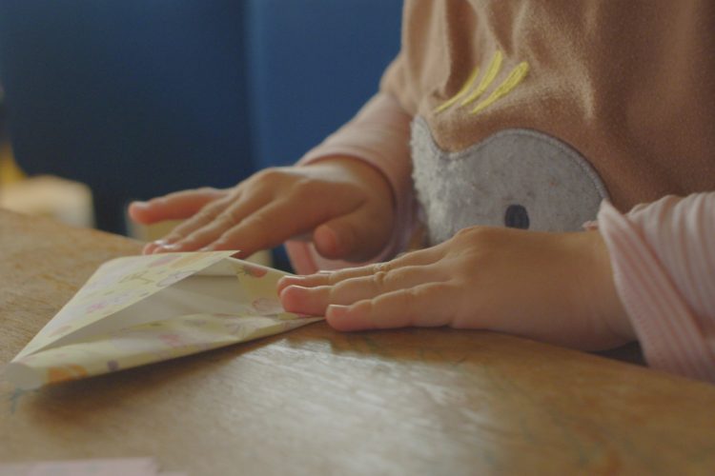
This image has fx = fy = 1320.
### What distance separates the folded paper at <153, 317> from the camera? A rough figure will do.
Roughly 0.44 m.

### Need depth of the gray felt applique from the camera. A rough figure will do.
The gray felt applique sits about 0.54 m away.

